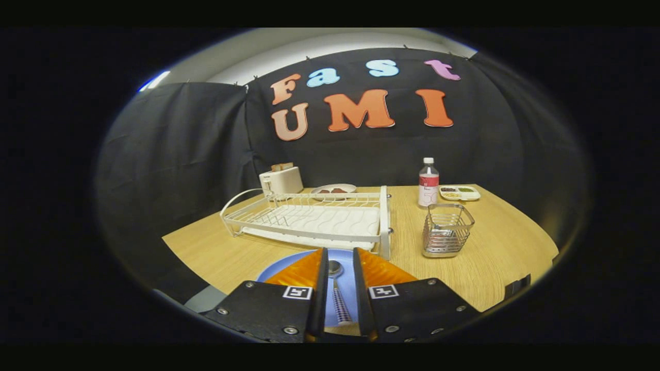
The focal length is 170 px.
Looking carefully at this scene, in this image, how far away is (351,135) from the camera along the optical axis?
769 millimetres

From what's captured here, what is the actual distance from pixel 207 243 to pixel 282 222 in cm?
25.7

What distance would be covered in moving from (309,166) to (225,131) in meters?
0.676

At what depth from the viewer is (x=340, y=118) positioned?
76.7 cm

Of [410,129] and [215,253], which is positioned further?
[410,129]

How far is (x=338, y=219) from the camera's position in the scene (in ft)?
1.479

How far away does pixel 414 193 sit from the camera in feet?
2.087

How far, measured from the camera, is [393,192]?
677 millimetres

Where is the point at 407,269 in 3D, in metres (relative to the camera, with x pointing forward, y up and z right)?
(0.242, -0.151, 0.123)

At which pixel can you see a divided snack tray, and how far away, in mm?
(459,192), 519 mm

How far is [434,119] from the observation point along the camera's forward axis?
0.612 metres

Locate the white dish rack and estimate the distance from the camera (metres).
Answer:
(309, 219), 0.474 metres

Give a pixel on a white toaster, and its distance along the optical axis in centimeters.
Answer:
(281, 180), 66.6 centimeters

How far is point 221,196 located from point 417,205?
43.45 inches

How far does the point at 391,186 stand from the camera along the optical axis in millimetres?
770

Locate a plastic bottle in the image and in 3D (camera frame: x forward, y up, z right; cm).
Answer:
(428, 183), at (43.4, 3.0, 27.0)

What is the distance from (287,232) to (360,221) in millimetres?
190

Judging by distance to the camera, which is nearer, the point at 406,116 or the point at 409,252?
the point at 409,252

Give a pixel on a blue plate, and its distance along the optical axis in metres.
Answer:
[348, 286], 0.216 metres

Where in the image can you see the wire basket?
(446,230)

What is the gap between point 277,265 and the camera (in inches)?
10.17

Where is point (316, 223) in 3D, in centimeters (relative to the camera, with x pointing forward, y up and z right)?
(43.9, -9.6, -4.9)

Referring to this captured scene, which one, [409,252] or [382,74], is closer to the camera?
[409,252]
